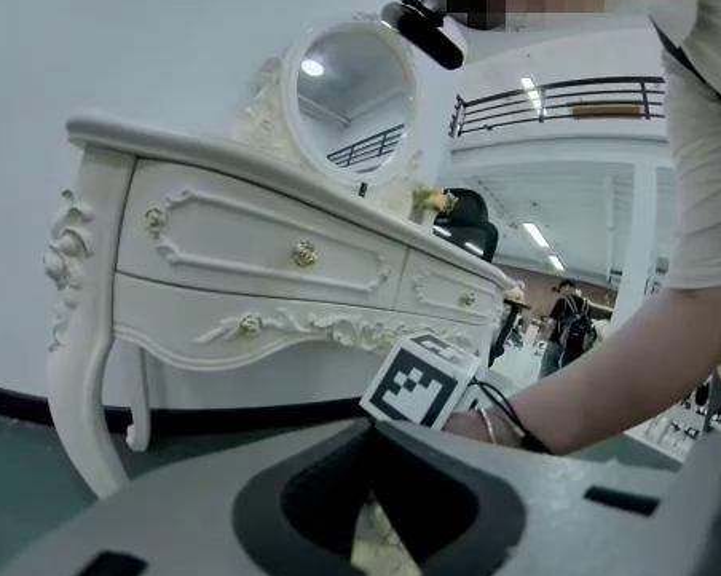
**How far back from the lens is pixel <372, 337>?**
Roughly 0.406 m

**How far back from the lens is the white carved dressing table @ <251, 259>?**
Roughly 0.251 m

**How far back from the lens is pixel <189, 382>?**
Roughly 0.615 m

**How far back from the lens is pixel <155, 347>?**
Roughly 0.213 m

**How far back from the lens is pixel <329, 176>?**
Roughly 0.679 m

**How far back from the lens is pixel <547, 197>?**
Roughly 3.066 m

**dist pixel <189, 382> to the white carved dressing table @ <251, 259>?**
Roughly 0.624 m

